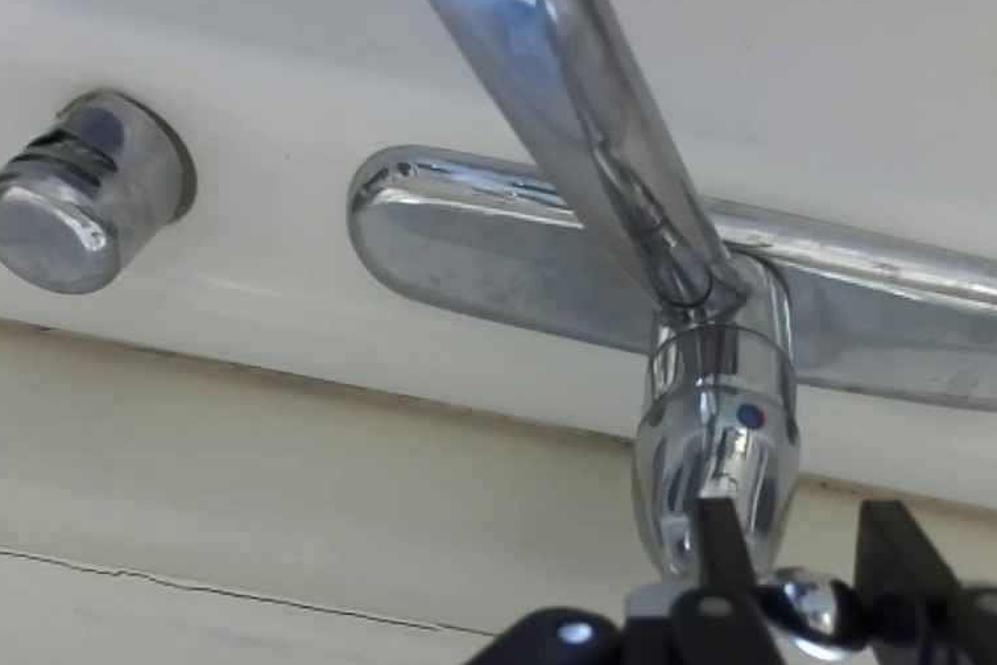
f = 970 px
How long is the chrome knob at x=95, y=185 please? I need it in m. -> About 0.067 meters.
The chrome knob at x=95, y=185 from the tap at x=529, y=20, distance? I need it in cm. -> About 19.0 centimeters.
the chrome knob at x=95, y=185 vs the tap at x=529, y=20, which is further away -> The chrome knob.
